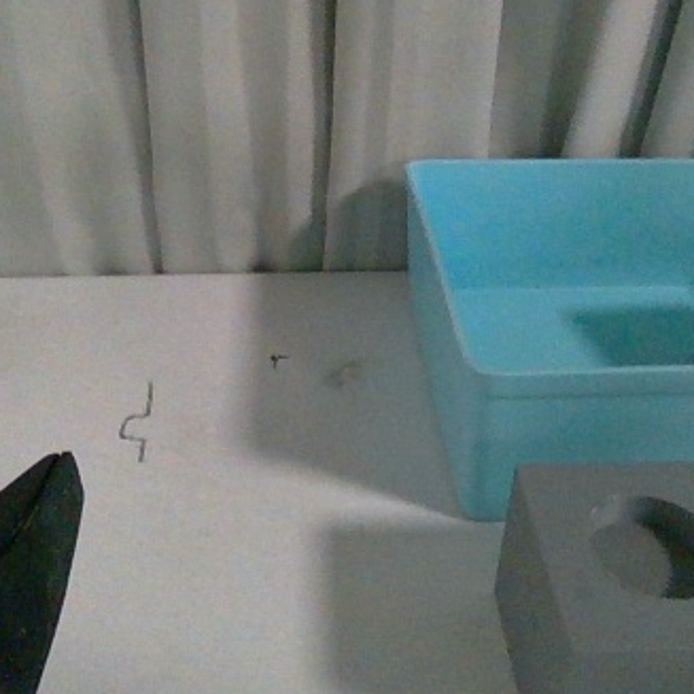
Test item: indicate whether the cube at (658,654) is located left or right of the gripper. Right, no doubt.
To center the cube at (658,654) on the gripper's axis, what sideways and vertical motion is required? It's 0.099 m right and 0.174 m down.
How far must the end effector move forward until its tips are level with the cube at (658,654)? It's 0.101 m.
